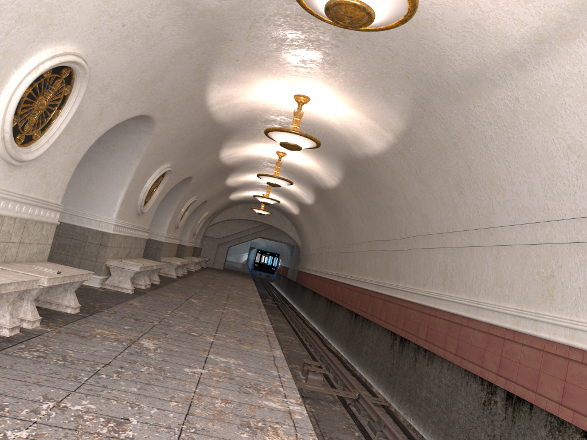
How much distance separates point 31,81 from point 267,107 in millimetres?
5739

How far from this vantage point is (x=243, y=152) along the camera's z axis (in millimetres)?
13712

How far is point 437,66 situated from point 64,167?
4.54 meters

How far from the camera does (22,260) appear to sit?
5595mm

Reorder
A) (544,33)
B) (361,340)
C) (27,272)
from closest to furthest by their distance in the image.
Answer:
(544,33) < (27,272) < (361,340)

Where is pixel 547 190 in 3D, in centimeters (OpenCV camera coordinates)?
(265, -31, 531)

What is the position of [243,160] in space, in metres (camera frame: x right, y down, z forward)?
(-1.46, -1.74, 14.79)

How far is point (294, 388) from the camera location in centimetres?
482

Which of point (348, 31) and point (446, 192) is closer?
point (348, 31)

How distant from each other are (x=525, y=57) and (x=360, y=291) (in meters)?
9.45

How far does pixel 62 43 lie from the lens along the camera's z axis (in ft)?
14.8

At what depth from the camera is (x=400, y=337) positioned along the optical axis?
9.89 meters

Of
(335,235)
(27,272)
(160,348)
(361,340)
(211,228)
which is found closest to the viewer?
(27,272)

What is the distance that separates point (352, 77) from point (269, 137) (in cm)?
215

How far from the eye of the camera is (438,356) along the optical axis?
797 cm

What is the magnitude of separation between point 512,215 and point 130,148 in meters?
6.16

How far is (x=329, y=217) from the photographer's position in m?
17.3

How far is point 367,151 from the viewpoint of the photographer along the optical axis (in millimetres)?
9894

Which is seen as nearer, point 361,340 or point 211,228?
point 361,340

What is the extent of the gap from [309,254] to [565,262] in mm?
19708

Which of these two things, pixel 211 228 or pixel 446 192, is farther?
pixel 211 228

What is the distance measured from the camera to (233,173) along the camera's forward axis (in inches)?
662

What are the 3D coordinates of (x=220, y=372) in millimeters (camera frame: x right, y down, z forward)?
(-680, 1432, 4766)
